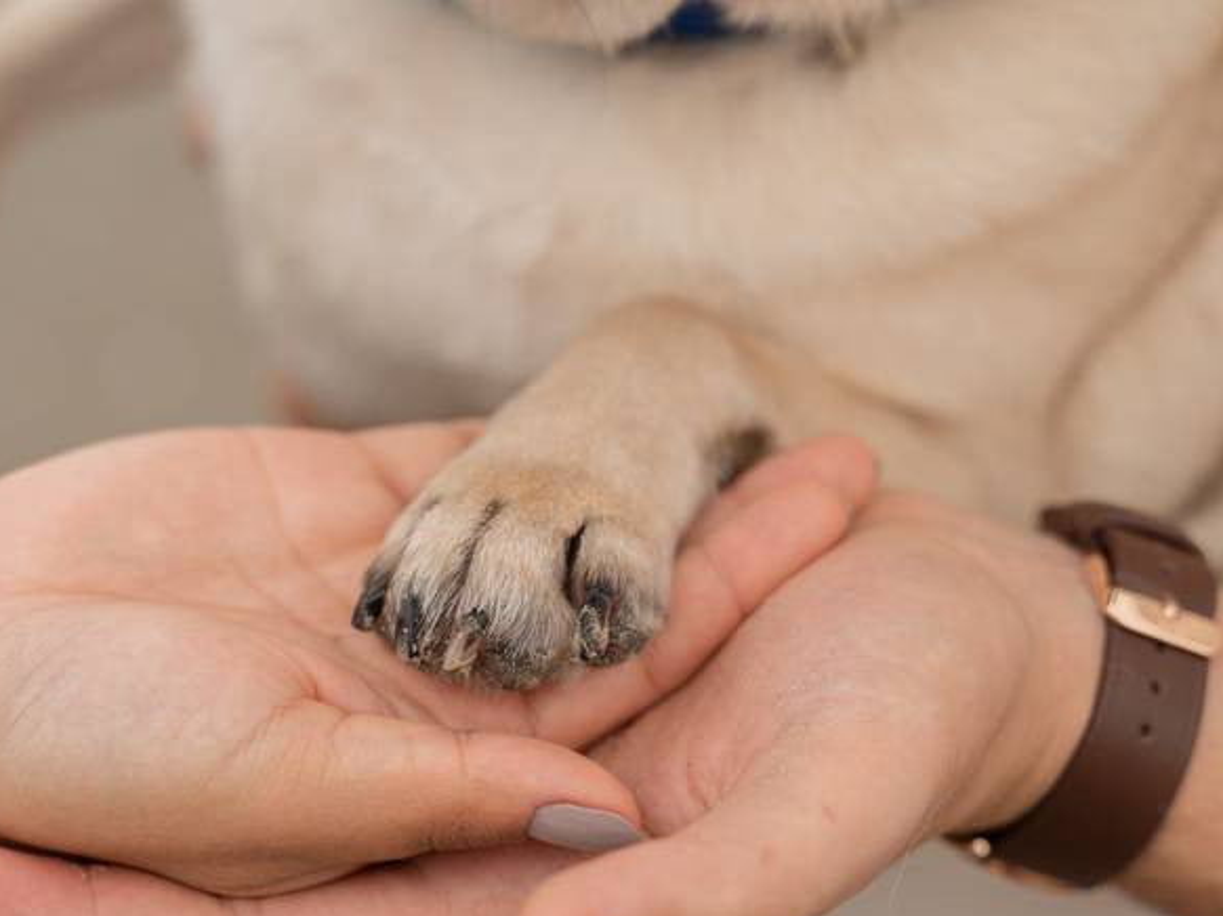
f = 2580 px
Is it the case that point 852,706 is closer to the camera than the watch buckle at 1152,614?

Yes.

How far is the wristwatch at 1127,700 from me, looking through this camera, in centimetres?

37.6cm.

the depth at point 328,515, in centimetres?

39.3cm.

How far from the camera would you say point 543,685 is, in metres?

0.360m.

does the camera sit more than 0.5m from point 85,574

No.

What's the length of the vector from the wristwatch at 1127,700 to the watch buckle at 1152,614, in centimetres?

1.4cm.

